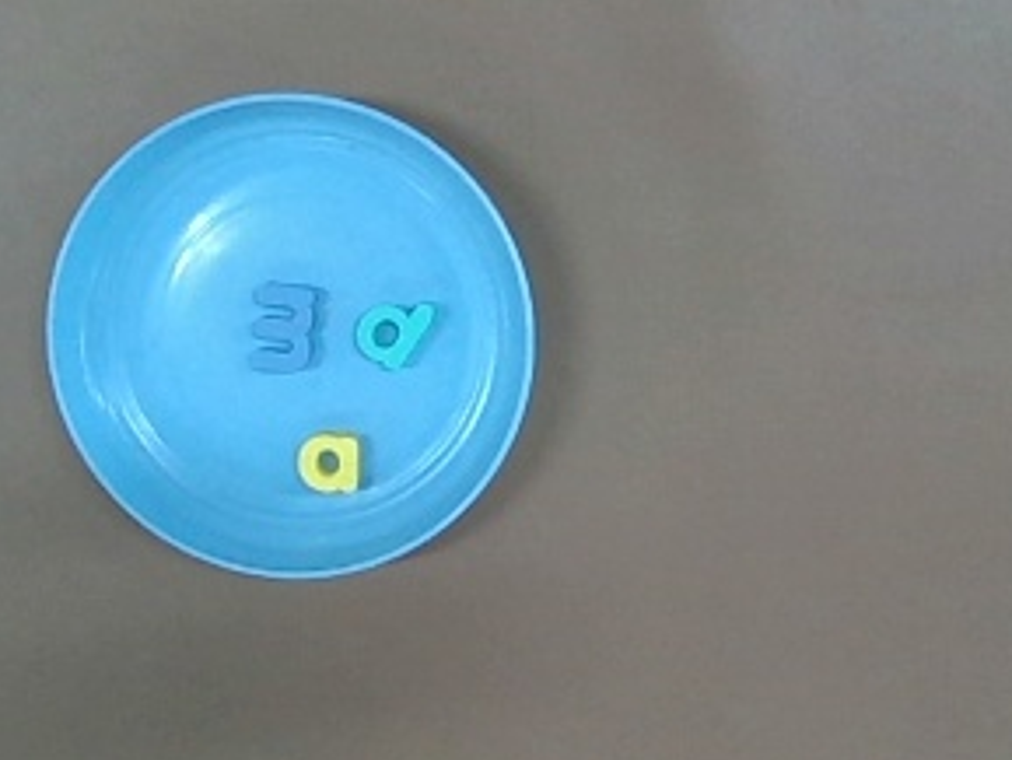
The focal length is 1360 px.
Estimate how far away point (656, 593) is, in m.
0.586
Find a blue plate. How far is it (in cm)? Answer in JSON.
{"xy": [288, 288], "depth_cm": 56.5}
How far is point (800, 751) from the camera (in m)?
0.594
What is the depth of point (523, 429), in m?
0.578
